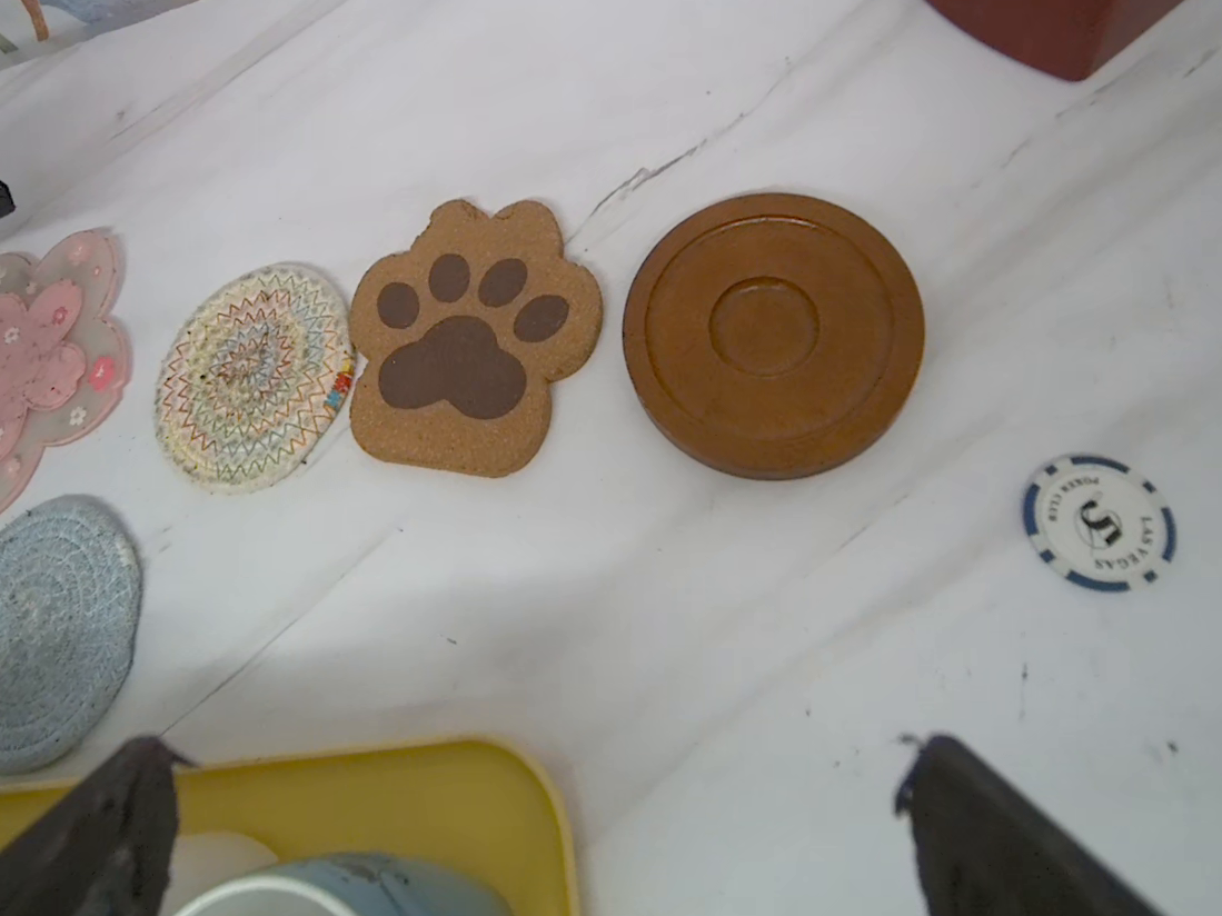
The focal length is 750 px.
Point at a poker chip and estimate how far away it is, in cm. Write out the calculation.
Pixel: (1098, 517)
Endpoints: (1079, 584), (1120, 462)
Size in pixels = sqrt((1120 - 1079)**2 + (584 - 462)**2) = 129 px
Physical size ~ 4.0 cm
Depth = focal length * physical size / size in pixels = 750 * 4.0 / 129 = 23.3 cm
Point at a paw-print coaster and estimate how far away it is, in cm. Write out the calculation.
Pixel: (475, 314)
Endpoints: (474, 473), (478, 209)
Size in pixels = sqrt((478 - 474)**2 + (473 - 209)**2) = 264 px
Physical size ~ 11.7 cm
Depth = focal length * physical size / size in pixels = 750 * 11.7 / 264 = 33.2 cm
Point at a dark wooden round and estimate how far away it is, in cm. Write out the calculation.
Pixel: (772, 327)
Endpoints: (623, 336), (923, 336)
Size in pixels = 923 - 623 = 300 px
Physical size ~ 10.7 cm
Depth = focal length * physical size / size in pixels = 750 * 10.7 / 300 = 26.7 cm
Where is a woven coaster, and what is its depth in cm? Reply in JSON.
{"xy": [37, 633], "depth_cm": 32.7}
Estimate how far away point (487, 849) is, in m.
0.246
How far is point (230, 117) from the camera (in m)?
0.435
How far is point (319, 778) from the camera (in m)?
0.268
